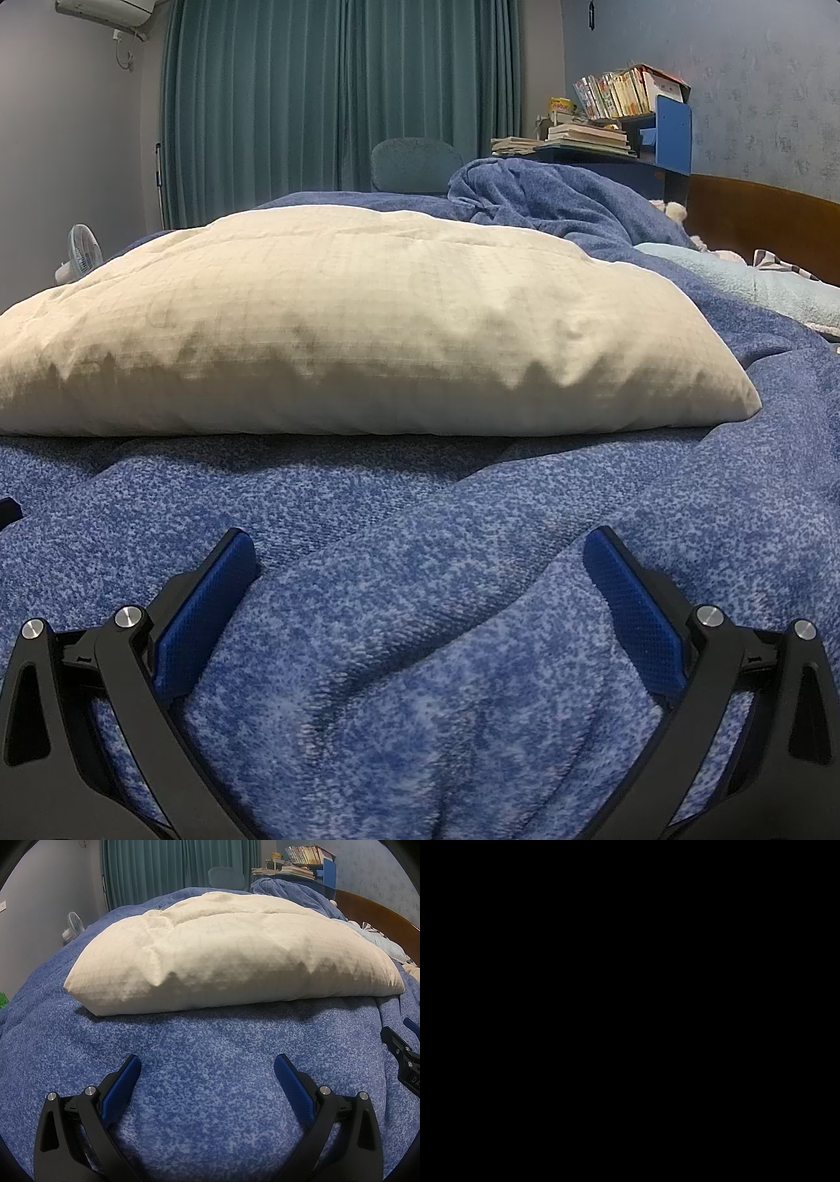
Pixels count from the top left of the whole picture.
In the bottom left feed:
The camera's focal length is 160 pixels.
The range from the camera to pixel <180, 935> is 134 mm.
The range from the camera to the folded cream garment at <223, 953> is 109 mm.
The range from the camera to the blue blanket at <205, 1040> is 113 mm.
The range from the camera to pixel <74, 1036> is 112 mm.
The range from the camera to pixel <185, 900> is 234 mm.
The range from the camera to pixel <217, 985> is 112 mm.
